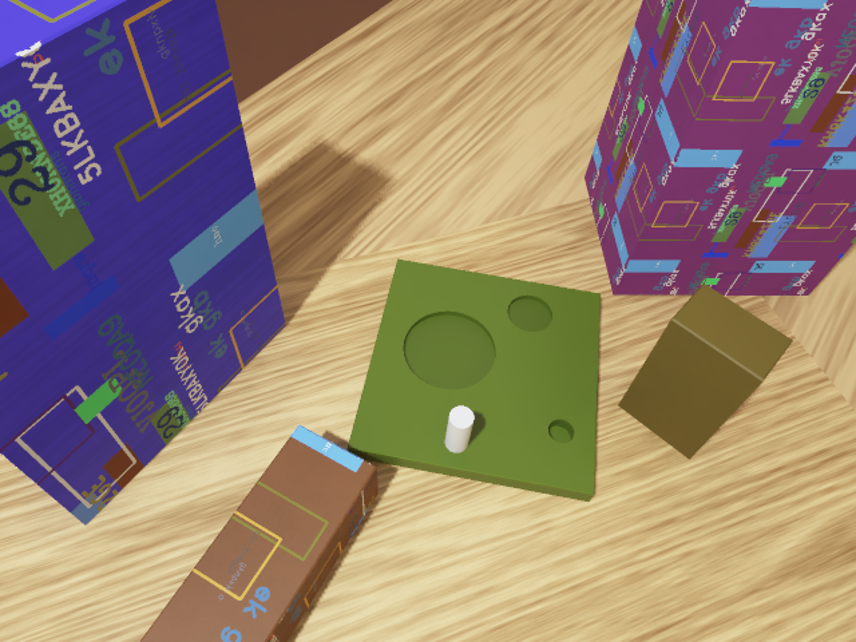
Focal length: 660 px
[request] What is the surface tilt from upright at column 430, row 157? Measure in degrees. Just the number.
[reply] 90
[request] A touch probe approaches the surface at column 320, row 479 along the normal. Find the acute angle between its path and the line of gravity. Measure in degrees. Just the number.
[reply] 0
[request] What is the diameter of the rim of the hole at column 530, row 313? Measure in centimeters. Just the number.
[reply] 2.6
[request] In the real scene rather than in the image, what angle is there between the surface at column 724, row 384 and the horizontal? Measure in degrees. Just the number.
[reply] 90
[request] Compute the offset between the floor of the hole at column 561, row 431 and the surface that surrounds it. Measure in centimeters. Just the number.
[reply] 0.8
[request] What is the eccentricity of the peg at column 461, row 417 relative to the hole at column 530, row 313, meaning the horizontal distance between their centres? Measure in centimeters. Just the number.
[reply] 9.1
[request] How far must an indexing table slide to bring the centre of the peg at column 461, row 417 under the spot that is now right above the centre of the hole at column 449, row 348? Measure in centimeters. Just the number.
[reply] 5.5
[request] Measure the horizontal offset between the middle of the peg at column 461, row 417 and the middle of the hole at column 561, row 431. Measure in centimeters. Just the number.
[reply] 5.4
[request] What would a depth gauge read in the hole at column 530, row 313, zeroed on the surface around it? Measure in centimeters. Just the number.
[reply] 0.4
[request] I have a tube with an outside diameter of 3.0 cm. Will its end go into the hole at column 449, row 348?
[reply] yes
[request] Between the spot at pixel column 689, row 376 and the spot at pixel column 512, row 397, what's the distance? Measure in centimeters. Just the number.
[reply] 8.7
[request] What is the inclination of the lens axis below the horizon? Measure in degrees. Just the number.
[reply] 55
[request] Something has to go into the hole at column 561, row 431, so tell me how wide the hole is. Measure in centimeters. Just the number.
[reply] 1.3
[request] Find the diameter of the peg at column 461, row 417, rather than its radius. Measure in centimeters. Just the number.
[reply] 1.2
